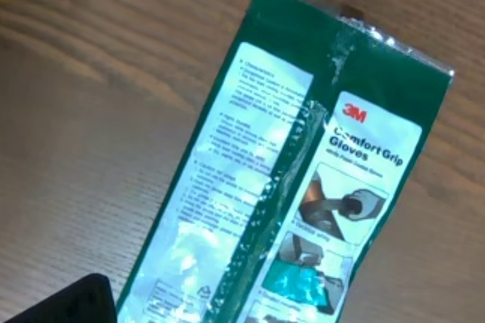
Operator: how much further forward from the gripper tips to the package near x=319, y=114
In cm, please.
Robot: 20.9cm
Operator: what sideways move puts the gripper in line with the package near x=319, y=114 (cm)?
Robot: 0.3cm to the right
